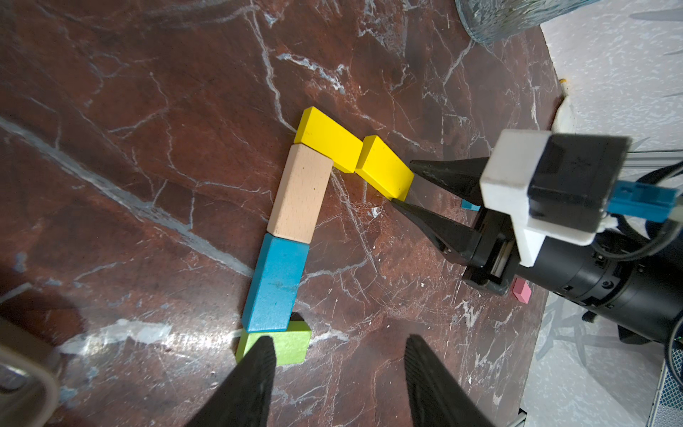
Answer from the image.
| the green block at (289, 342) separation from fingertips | 0.096 m |
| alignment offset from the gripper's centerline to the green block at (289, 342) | 0.037 m left, 0.070 m down |
